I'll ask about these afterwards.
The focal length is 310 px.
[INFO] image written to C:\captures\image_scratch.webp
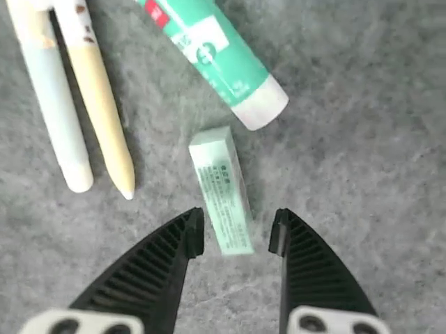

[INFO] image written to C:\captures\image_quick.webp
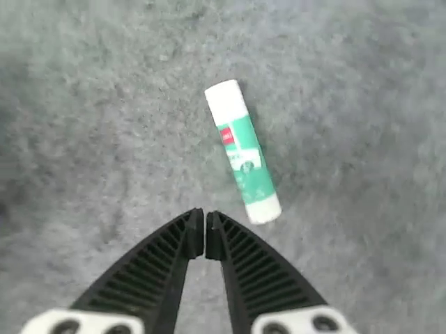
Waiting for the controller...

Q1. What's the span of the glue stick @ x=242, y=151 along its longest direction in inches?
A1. 3.3 in

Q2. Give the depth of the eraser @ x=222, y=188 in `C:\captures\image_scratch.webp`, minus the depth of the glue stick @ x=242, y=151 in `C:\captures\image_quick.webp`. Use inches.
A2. -1.4 in

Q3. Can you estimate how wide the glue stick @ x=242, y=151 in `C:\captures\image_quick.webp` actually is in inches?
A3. 0.7 in

